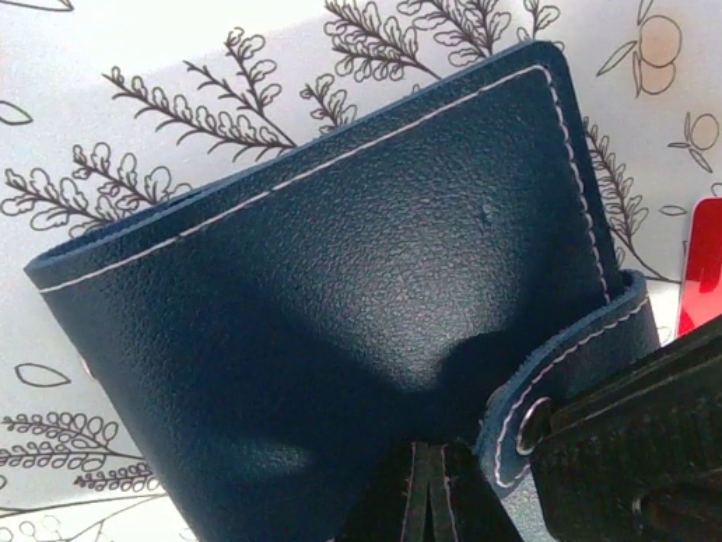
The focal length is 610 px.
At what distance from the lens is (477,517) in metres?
0.066

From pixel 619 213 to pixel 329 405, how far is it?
0.064 meters

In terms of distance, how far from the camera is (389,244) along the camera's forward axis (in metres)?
0.083

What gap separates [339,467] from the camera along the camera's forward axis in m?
0.092

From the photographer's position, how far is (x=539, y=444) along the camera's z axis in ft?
0.291

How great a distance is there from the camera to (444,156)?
8.1cm

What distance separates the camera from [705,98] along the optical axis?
4.21 inches

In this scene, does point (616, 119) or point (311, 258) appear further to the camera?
point (616, 119)

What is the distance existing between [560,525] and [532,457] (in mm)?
10

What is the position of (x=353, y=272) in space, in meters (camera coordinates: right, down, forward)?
(-0.001, 0.000, 0.083)

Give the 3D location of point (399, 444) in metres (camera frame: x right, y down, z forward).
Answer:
(0.006, 0.026, 0.090)

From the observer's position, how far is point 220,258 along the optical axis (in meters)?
0.079

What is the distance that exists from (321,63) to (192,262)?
1.38 inches

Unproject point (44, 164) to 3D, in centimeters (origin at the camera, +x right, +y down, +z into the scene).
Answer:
(-4.2, -1.4, 8.5)

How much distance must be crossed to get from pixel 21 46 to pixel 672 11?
4.00 inches

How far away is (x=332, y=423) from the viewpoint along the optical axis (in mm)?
89

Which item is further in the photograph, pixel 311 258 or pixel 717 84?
pixel 717 84

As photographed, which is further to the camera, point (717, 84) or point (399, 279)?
point (717, 84)

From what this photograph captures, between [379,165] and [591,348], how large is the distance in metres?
0.045

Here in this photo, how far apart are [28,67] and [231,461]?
0.059m

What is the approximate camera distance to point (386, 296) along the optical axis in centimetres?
8.5
